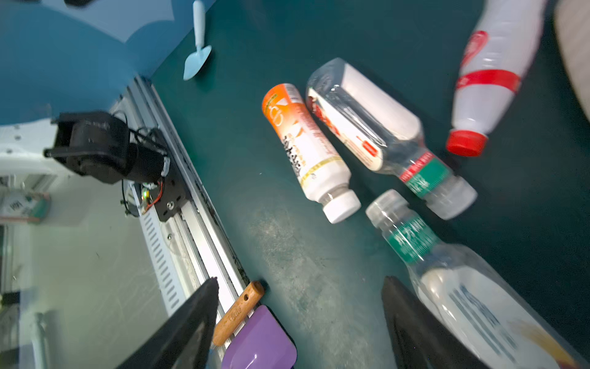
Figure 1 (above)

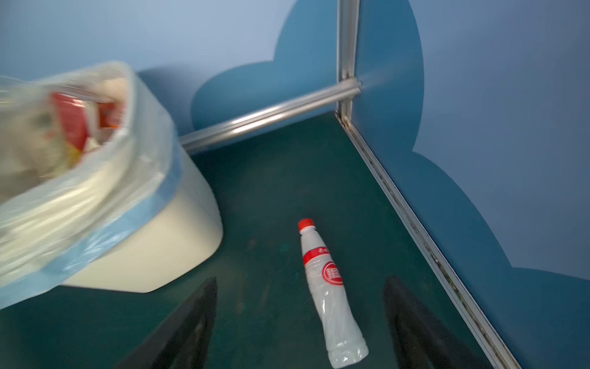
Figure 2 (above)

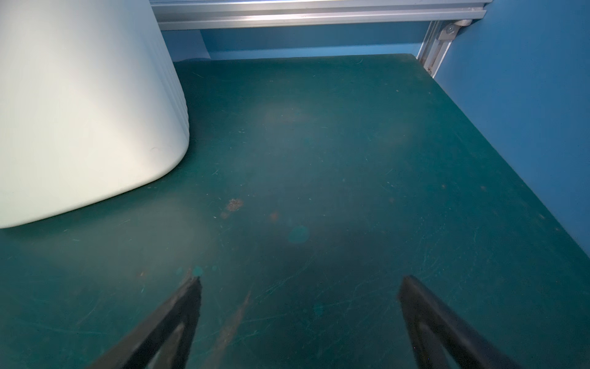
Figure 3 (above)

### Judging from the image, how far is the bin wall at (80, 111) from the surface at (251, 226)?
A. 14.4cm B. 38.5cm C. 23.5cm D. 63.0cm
A. 14.4cm

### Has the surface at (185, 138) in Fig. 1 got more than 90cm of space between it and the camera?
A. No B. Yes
A. No

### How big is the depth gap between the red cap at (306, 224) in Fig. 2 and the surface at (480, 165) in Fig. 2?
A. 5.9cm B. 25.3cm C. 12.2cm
C. 12.2cm

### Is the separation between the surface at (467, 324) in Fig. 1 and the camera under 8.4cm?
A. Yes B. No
B. No

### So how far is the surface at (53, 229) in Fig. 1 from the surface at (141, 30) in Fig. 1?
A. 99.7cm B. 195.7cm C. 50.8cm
C. 50.8cm

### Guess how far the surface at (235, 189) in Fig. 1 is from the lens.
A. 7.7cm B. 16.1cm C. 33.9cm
C. 33.9cm

